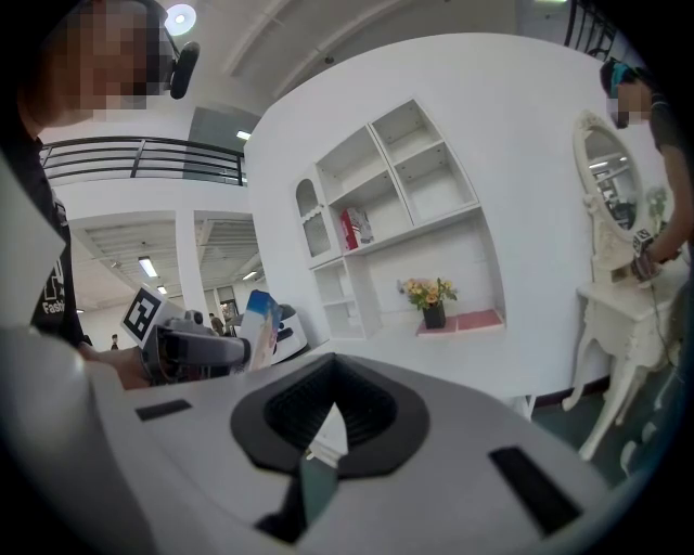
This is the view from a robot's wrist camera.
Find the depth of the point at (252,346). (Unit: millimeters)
That's 151 mm.

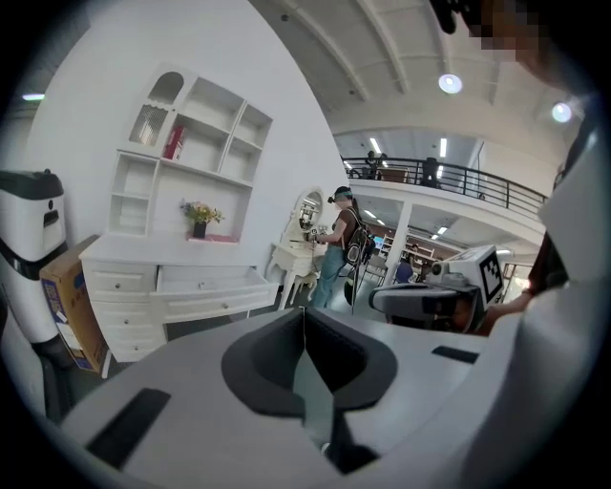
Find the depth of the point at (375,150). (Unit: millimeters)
That's 4843 mm.

